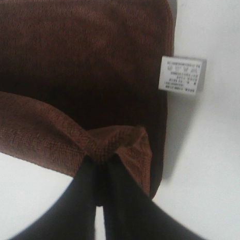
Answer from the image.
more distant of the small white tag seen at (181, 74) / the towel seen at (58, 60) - the towel
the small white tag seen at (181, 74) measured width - 3.3 centimetres
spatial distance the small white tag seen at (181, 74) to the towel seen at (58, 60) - 11.7 centimetres
